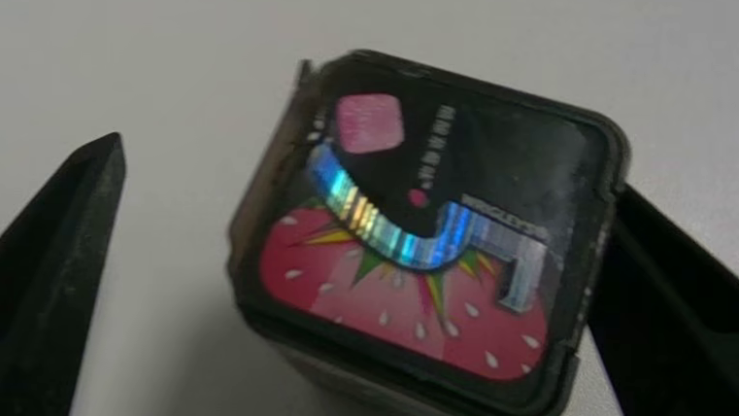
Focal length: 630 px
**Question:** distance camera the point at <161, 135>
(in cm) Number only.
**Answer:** 18.5

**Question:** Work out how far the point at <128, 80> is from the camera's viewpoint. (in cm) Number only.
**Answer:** 19.2

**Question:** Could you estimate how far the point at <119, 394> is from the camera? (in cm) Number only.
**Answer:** 15.9

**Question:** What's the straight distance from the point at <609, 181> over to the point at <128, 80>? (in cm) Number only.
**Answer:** 15.4

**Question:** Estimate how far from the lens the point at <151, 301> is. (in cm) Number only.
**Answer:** 16.7

